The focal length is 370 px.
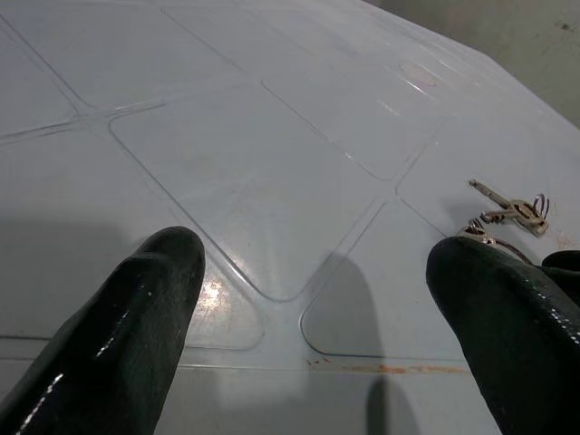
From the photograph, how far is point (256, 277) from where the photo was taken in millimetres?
118

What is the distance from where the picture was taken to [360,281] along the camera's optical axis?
13.4 centimetres

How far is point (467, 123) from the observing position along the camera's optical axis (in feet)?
1.112

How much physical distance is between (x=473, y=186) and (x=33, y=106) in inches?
9.34

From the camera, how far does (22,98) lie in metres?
0.135

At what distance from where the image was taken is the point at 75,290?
0.309 feet

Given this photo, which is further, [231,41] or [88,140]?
[231,41]

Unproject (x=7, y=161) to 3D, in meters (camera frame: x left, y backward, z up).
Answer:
(0.089, -0.113, 0.017)

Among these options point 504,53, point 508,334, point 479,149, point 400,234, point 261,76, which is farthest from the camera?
point 504,53

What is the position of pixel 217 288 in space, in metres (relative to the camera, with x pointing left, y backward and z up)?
(0.023, -0.110, -0.022)

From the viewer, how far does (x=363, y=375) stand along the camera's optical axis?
108 millimetres

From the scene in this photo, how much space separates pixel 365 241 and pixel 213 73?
13.3 centimetres

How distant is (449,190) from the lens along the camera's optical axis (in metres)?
0.218

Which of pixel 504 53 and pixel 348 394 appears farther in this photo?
pixel 504 53

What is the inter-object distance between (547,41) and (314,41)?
0.853m

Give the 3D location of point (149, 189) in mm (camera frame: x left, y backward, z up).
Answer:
(51, -129, 9)

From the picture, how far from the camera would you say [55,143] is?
0.415ft

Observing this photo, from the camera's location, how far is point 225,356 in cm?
9.6

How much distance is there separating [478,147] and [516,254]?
13.3cm

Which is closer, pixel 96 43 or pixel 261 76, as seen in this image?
pixel 96 43

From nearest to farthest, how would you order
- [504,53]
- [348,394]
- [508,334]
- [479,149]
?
[508,334] → [348,394] → [479,149] → [504,53]

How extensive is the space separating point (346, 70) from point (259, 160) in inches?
7.47
